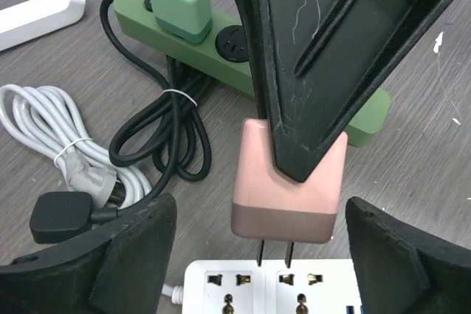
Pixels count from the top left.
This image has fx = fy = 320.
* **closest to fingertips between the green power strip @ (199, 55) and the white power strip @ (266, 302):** the white power strip
